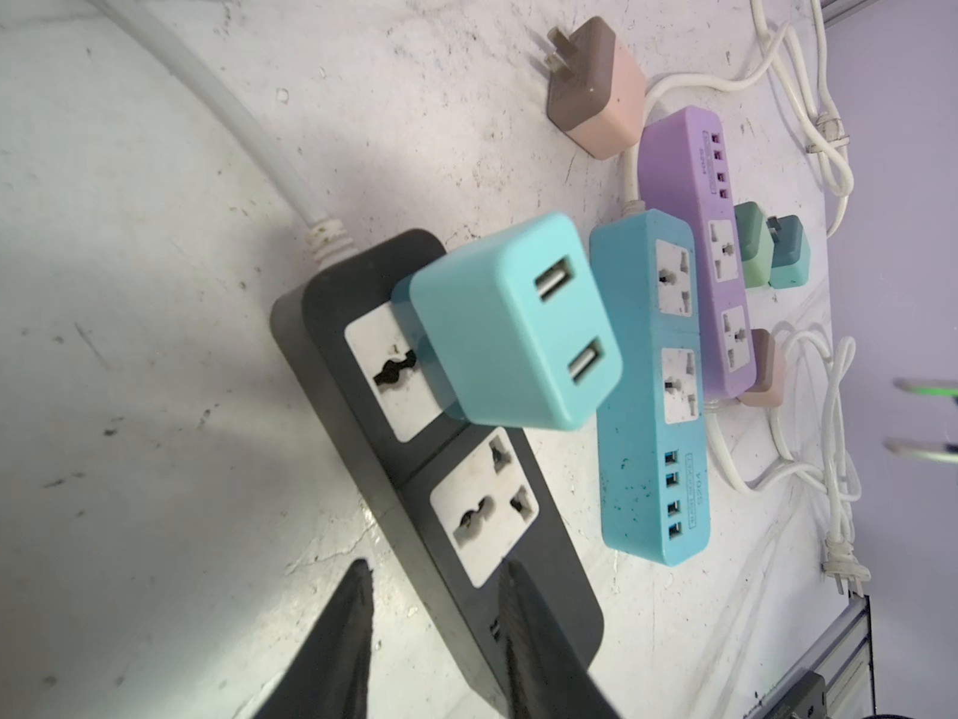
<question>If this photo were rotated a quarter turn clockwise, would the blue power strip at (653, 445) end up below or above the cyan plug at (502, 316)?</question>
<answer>Below.</answer>
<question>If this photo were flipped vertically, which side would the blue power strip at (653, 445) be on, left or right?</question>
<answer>Right.</answer>
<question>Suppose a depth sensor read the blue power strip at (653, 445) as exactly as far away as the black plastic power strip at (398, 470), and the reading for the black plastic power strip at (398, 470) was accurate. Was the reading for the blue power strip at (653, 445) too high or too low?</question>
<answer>Too low.</answer>
